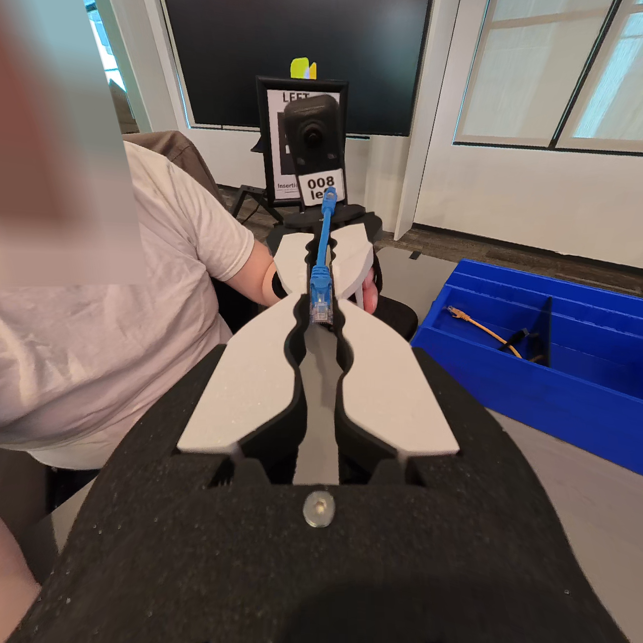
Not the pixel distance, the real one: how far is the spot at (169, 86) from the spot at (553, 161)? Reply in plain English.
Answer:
Going straight from the spot at (169, 86) to the spot at (553, 161) covers 4.33 meters.
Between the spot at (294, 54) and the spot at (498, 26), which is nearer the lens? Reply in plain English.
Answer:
Between the spot at (498, 26) and the spot at (294, 54), the lens is nearest to the spot at (294, 54).
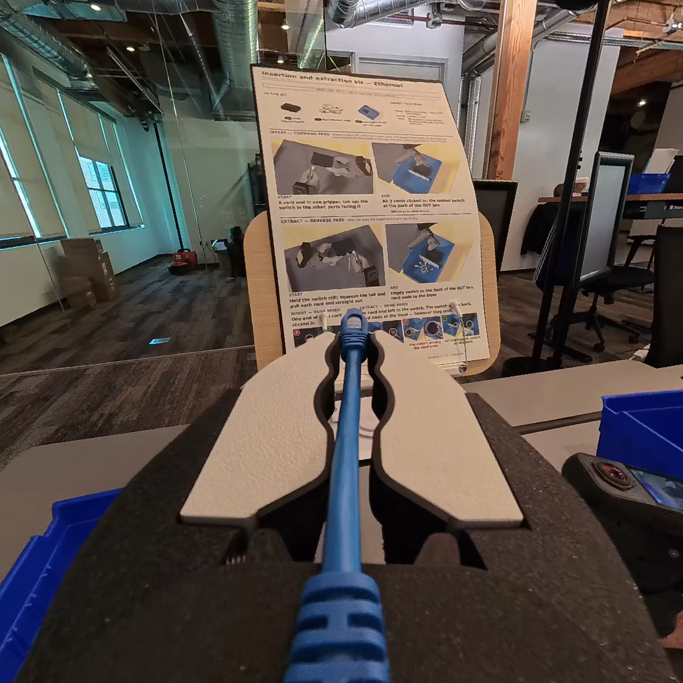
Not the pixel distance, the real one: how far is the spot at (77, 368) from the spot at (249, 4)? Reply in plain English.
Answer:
Going straight from the spot at (77, 368) to the spot at (249, 4) covers 3.67 meters.
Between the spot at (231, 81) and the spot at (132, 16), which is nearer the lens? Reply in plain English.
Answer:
Between the spot at (132, 16) and the spot at (231, 81), the lens is nearest to the spot at (132, 16).
